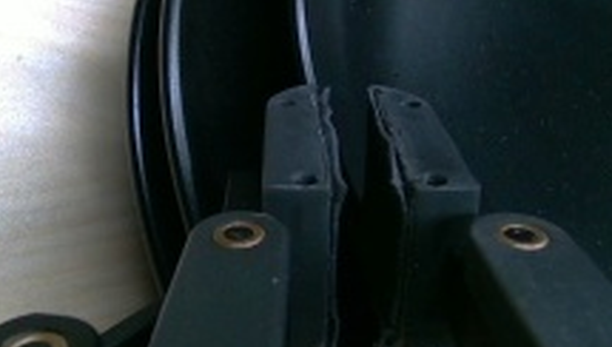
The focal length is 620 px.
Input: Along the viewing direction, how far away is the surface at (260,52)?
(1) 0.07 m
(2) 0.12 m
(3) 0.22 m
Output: 2
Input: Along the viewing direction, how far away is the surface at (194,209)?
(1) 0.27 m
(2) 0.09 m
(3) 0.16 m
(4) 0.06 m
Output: 2
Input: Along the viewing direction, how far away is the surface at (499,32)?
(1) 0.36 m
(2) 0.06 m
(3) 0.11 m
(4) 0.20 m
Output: 4
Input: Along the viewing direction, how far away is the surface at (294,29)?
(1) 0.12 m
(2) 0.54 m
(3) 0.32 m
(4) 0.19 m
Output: 1
